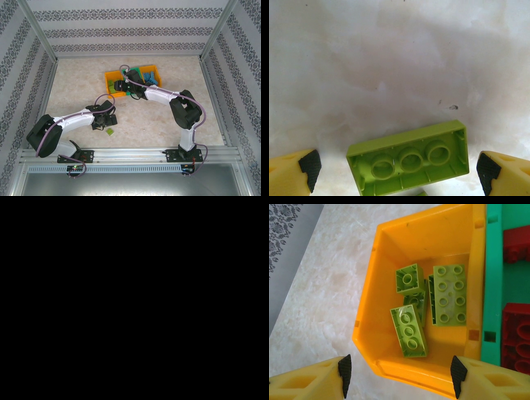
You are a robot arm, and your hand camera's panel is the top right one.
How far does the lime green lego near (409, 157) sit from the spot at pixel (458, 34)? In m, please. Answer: Close to 0.073 m.
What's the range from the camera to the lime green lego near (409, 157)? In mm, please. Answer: Close to 93 mm.
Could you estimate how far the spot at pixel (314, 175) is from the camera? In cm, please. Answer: It's about 8.9 cm away.
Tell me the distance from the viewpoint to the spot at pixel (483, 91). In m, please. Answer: Close to 0.095 m.
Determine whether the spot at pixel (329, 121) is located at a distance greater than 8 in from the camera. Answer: no
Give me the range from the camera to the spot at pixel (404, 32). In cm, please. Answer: 8.1 cm, roughly.
